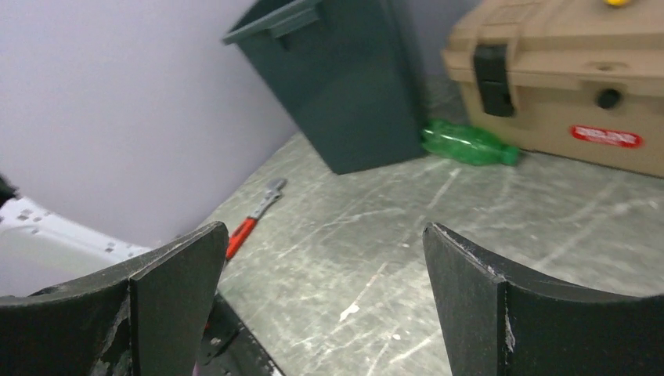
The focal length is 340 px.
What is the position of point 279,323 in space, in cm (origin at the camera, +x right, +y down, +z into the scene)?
(-9.3, 21.7, 53.6)

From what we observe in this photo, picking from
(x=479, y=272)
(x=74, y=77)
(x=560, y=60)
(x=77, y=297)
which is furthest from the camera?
(x=74, y=77)

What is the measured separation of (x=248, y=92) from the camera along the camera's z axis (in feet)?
2.824

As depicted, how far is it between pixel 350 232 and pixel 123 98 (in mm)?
544

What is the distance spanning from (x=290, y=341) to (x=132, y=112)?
0.570m

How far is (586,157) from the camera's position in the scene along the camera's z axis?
482 millimetres

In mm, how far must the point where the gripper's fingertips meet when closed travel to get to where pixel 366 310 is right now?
376

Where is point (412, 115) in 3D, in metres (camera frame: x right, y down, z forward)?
(0.127, -0.122, 0.583)

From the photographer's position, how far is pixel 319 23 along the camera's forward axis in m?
0.477

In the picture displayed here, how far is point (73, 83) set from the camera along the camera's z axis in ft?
2.097

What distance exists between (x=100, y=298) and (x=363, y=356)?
1.407 feet

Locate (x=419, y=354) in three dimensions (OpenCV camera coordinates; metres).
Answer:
(0.100, 0.206, 0.415)

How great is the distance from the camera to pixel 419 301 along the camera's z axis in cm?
46.2

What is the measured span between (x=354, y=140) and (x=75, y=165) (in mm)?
562

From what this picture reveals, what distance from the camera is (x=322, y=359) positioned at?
1.524 ft

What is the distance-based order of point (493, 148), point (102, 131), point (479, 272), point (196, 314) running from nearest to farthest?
point (479, 272)
point (196, 314)
point (493, 148)
point (102, 131)

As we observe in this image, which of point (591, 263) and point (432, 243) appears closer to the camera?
point (432, 243)

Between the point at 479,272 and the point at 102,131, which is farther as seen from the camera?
the point at 102,131

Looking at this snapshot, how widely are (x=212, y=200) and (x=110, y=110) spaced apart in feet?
0.995

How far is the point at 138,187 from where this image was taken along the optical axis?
0.757 metres

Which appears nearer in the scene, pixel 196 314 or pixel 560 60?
pixel 196 314

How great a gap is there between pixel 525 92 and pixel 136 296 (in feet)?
1.659

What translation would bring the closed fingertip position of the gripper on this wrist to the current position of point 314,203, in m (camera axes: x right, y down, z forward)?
(-0.044, 0.016, 0.556)

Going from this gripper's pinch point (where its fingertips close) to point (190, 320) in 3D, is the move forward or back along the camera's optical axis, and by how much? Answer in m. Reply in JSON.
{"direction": "back", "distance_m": 0.035}

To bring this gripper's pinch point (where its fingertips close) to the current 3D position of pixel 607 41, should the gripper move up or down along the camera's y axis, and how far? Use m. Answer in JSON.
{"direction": "up", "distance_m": 0.172}

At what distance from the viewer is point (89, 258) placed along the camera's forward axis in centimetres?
45.6

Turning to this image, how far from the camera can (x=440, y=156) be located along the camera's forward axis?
63.8cm
